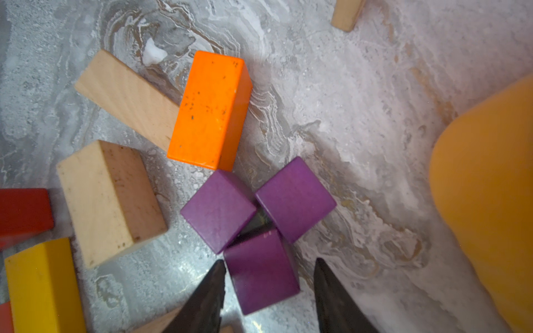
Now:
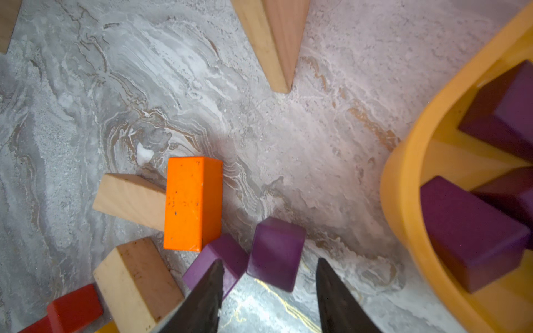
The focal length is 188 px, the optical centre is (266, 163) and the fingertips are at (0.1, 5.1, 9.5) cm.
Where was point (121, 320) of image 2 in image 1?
[84, 230]
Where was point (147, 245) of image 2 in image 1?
[134, 157]
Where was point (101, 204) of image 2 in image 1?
[88, 86]
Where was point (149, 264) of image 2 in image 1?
[134, 177]
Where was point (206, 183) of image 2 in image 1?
[238, 92]
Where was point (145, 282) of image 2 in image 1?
[127, 194]
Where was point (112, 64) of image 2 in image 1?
out of view
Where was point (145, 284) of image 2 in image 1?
[127, 196]
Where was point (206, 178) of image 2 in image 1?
[240, 87]
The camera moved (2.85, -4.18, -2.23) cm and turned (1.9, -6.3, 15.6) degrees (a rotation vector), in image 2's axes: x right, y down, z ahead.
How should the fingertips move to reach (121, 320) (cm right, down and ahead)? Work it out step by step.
In image 1: (84, 230)
Lens distortion: small, but non-square pixels can throw off triangulation
Depth: about 13.0 cm
Right of the camera: about -10.1 cm
Down from the camera: about 10.2 cm
Offset = (right, down, depth) - fingertips = (-10.1, 10.2, 13.0) - (0.1, 5.1, 9.5) = (-10.2, 5.1, 3.5) cm
Would the fingertips close on that exact spot? no
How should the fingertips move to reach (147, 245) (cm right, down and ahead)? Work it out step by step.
In image 1: (134, 157)
Lens distortion: small, but non-square pixels can throw off triangulation
Depth: about 15.7 cm
Right of the camera: about -10.0 cm
Down from the camera: about 6.5 cm
Offset = (right, down, depth) - fingertips = (-10.0, 6.5, 15.7) - (0.1, 5.1, 9.5) = (-10.1, 1.4, 6.2) cm
Would the fingertips close on that exact spot? no
